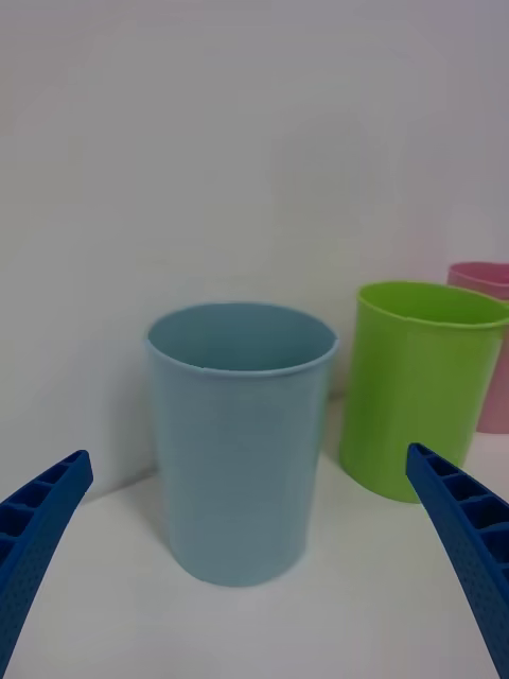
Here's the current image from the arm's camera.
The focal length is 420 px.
Measured from the camera, the lime green bin at (419, 387) is 42.5 centimetres away.
The estimated depth of the spot at pixel (189, 353) from the camera is 41.2 centimetres.
The actual distance between the lime green bin at (419, 387) and the spot at pixel (189, 353) is close to 23.6 centimetres.
